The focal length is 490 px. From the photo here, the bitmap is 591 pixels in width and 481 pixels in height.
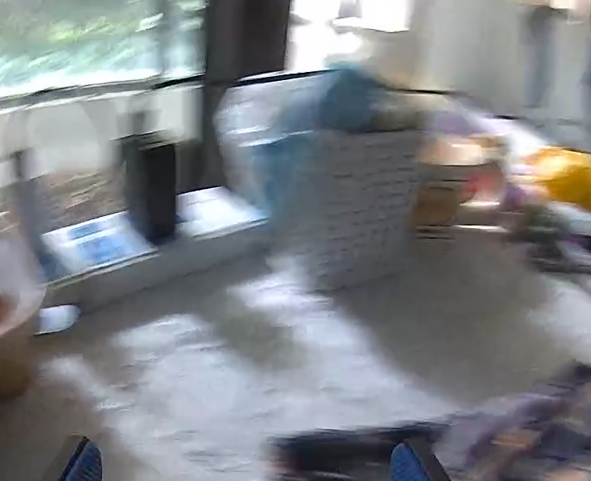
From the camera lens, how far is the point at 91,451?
3.74 inches

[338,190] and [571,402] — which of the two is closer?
[571,402]

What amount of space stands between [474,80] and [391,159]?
75.39 inches

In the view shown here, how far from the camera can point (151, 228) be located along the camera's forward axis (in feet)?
1.048

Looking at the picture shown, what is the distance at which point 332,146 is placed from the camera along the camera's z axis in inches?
11.53

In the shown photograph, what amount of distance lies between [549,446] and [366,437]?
97mm

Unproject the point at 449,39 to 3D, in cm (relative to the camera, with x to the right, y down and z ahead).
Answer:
(68.7, -90.6, 198.9)

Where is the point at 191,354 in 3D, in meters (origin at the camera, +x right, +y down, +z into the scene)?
(-0.060, 0.065, 0.272)

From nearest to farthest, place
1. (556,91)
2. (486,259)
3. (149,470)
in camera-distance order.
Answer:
(149,470), (486,259), (556,91)

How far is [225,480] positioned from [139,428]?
0.052m

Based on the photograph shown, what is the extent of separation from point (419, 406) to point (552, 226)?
0.241 metres

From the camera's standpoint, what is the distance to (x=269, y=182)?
0.327m

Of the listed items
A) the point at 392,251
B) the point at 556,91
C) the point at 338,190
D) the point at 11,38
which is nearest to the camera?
the point at 338,190

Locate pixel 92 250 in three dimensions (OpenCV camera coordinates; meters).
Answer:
(-0.135, 0.004, 0.308)

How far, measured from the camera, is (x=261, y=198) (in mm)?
346

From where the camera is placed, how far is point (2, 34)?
4.613 feet

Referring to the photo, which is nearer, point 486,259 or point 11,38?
point 486,259

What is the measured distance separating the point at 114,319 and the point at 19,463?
0.379ft

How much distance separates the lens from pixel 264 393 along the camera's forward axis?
0.255 meters

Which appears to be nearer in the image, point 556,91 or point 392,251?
point 392,251

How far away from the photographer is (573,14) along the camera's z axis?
1344mm

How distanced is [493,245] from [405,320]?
0.538 ft

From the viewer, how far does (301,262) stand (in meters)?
0.340
